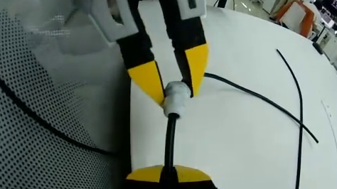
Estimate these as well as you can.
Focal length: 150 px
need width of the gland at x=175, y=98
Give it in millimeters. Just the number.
18
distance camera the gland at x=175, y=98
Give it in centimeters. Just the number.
11.7
